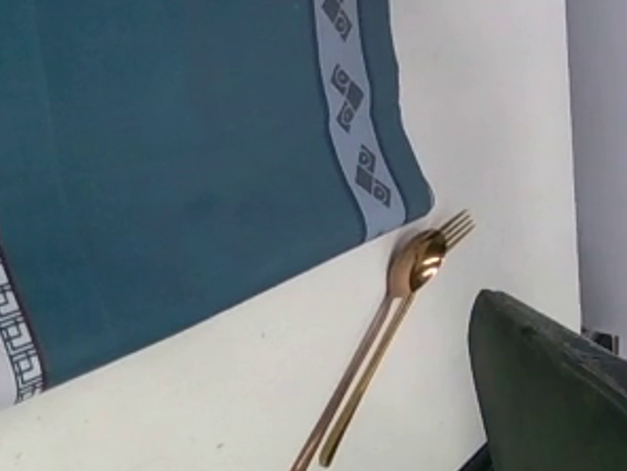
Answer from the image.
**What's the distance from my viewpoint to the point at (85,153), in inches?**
13.6 inches

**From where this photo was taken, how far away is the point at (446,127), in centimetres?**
61.3 centimetres

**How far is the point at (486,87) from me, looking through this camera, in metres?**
0.662 metres

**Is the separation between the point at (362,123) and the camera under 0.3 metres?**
no

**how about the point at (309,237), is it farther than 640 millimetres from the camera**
no

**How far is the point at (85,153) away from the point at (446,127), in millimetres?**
333 millimetres

